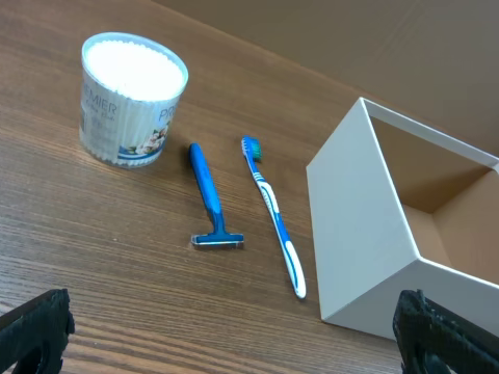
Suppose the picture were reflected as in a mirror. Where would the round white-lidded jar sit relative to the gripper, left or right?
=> right
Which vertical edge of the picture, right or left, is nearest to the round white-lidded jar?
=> left
